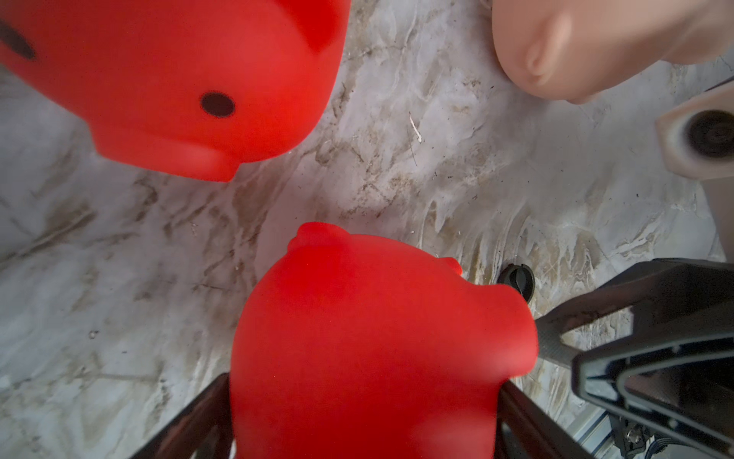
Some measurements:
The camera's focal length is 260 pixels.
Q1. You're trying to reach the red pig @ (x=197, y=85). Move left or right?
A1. left

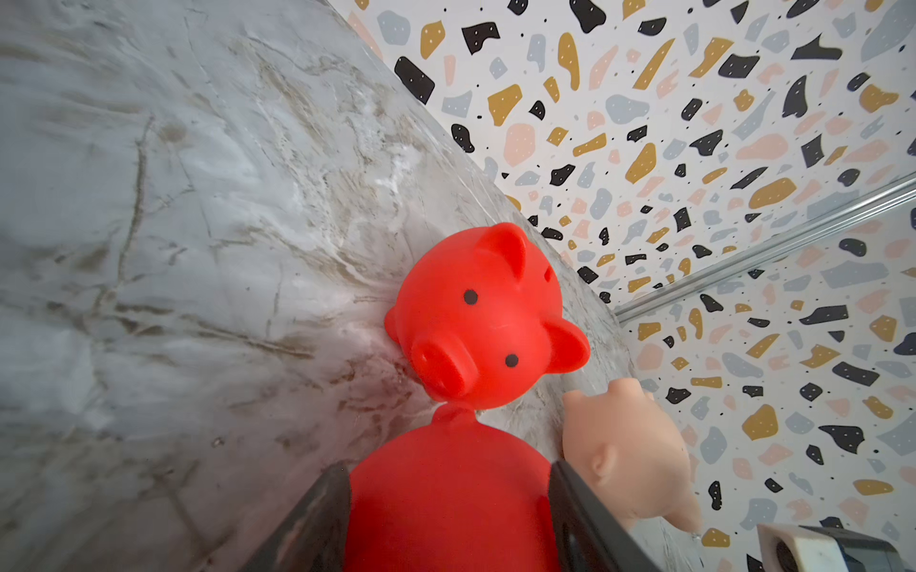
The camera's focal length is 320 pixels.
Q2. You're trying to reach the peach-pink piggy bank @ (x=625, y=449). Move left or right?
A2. right

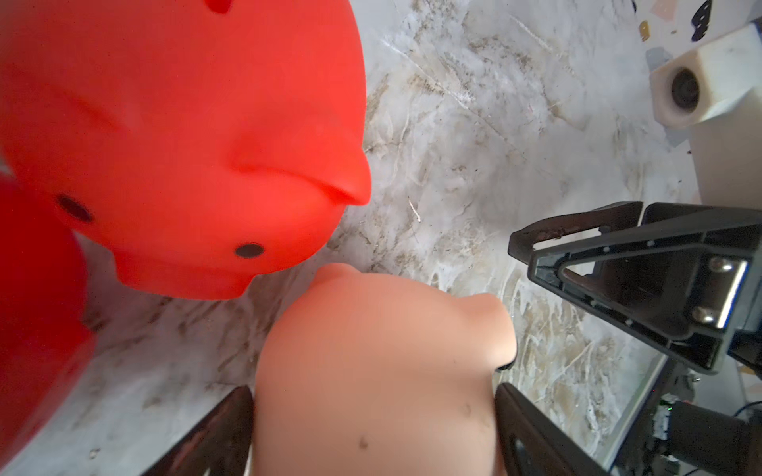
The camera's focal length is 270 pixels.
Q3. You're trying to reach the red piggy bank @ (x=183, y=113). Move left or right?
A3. left

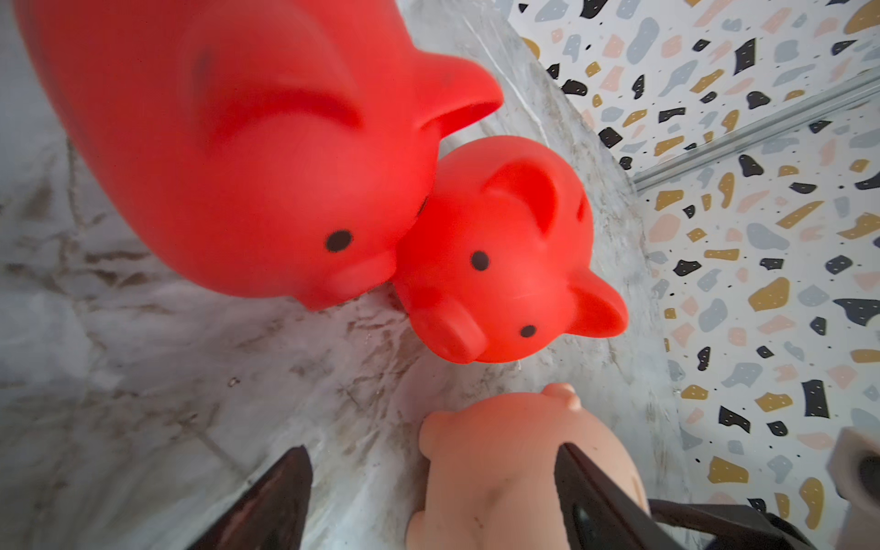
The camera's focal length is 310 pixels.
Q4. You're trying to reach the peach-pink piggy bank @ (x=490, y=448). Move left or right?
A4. right

